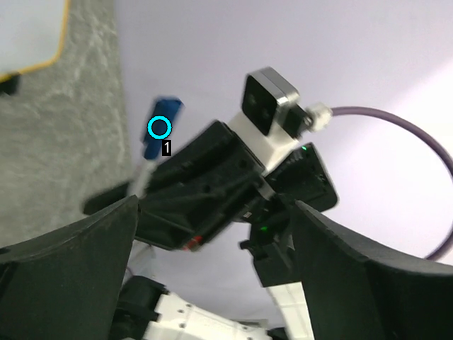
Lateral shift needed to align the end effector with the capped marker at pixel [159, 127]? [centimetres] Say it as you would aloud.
left: three centimetres

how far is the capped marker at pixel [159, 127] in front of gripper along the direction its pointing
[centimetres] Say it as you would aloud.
three centimetres

